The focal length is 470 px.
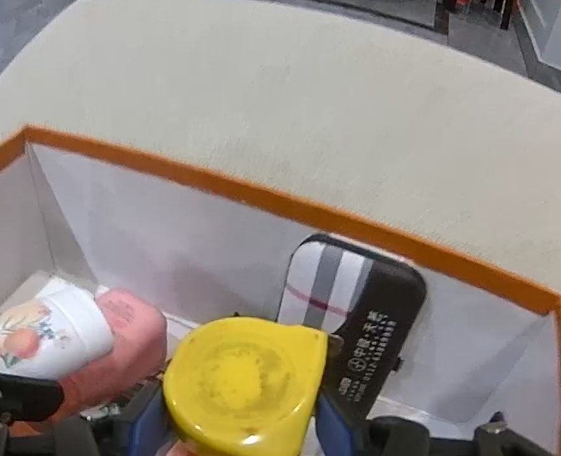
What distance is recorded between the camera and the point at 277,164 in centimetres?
29.3

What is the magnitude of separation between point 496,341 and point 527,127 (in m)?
0.193

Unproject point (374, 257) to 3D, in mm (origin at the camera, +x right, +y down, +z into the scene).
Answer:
(37, 11, 190)

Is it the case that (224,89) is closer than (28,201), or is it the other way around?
(28,201)

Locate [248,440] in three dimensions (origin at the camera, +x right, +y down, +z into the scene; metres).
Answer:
(-0.008, 0.053, 0.114)

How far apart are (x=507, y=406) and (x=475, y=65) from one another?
0.272 m

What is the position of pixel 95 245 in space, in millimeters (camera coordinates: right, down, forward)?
(-107, 9, 267)

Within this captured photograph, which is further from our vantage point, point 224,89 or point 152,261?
point 224,89

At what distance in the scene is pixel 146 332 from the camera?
0.227 meters

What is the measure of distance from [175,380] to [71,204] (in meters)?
0.167

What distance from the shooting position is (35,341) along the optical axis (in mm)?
162

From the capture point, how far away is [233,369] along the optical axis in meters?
0.128

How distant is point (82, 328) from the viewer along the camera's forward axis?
0.176m

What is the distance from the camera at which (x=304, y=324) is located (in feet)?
0.679

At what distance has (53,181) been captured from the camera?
0.247m

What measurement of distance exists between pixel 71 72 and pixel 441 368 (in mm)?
335

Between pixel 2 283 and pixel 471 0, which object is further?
pixel 471 0

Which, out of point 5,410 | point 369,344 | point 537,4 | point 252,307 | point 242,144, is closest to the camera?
point 5,410

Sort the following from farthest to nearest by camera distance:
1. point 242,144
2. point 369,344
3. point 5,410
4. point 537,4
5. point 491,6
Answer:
point 491,6 → point 537,4 → point 242,144 → point 369,344 → point 5,410

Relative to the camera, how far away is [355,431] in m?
0.095

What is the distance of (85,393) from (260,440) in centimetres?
12.1

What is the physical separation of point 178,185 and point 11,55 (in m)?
1.448

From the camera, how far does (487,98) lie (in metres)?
0.330
